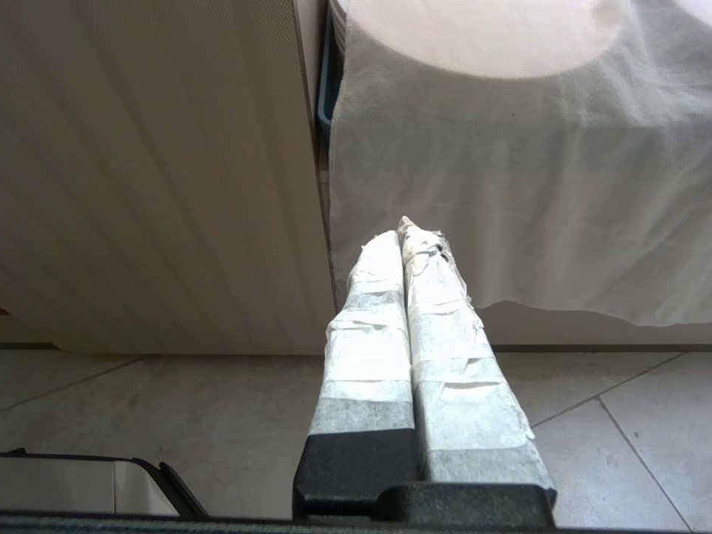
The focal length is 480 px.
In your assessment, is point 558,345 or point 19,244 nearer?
point 19,244

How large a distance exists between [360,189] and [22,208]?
0.292 meters

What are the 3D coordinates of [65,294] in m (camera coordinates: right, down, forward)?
(-0.337, 0.032, 0.558)

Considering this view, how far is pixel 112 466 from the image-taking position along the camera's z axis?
458 millimetres

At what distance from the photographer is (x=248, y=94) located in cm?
30.5

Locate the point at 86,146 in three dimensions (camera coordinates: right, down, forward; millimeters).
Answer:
(-195, -87, 348)

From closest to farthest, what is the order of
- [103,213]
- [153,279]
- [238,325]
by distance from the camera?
[103,213], [153,279], [238,325]

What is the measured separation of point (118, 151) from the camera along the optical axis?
0.352 metres

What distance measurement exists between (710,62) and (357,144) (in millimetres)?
279

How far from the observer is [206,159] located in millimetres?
357

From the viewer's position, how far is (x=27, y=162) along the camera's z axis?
1.195 ft

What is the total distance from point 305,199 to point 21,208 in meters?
0.249

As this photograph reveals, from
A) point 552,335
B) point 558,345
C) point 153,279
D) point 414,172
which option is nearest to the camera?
point 414,172

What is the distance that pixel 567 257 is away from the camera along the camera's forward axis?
0.482 m

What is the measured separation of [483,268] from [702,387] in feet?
1.585

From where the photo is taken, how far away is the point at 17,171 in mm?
373

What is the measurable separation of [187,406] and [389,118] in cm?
56.3

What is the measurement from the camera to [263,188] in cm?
38.4

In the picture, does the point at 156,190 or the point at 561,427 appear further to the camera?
the point at 561,427

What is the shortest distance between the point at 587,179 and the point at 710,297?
0.280 meters

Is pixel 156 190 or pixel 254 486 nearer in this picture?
pixel 156 190

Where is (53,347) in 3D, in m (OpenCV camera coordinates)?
(-0.489, 0.130, 0.777)

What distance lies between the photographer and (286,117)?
1.055 feet
